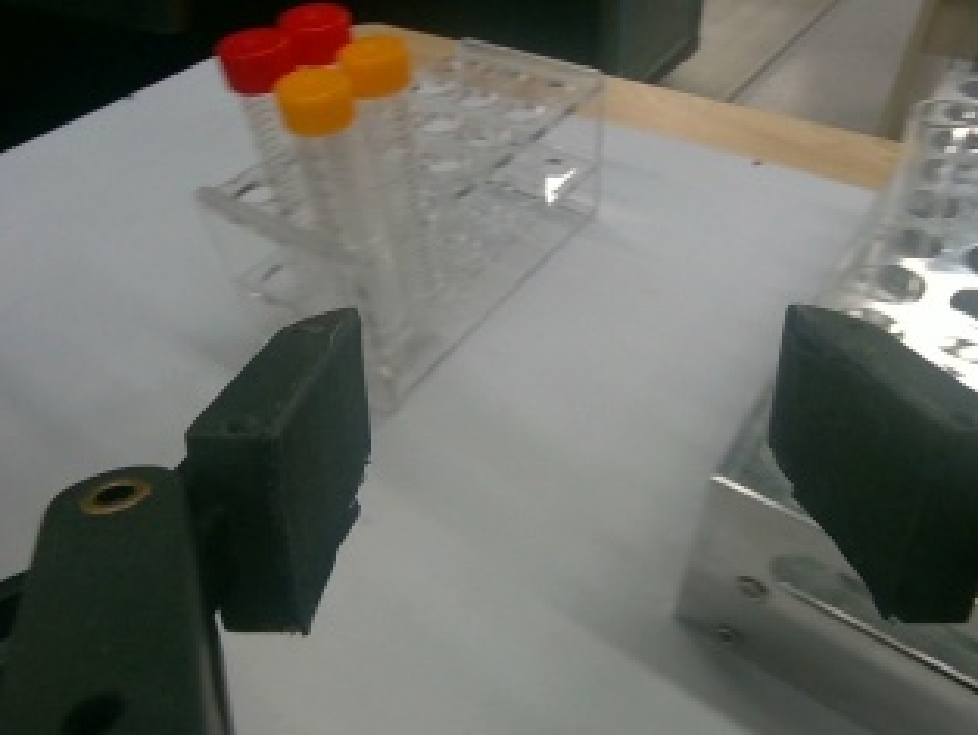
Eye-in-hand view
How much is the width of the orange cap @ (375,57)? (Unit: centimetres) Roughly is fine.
2 cm
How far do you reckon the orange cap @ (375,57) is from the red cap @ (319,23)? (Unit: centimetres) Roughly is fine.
2 cm
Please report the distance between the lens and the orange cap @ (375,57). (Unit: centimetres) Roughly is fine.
20 cm
